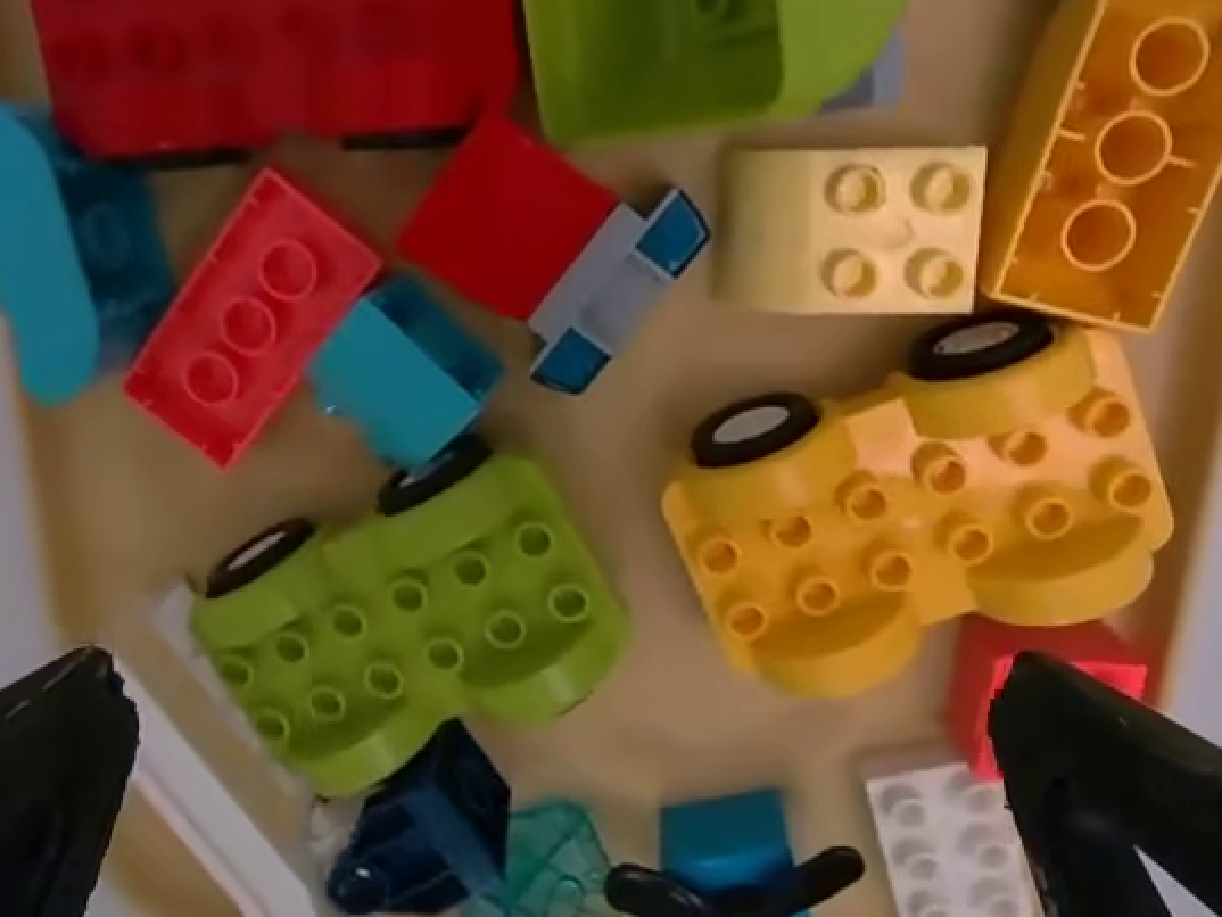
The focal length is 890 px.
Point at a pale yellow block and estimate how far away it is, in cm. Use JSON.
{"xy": [852, 233], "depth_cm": 17.1}
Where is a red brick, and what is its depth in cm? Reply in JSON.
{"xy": [253, 317], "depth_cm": 19.7}
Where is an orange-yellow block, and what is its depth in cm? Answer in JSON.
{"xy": [1127, 144], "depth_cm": 16.2}
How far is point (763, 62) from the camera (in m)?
0.148
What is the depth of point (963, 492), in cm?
18.2
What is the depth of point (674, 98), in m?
0.159
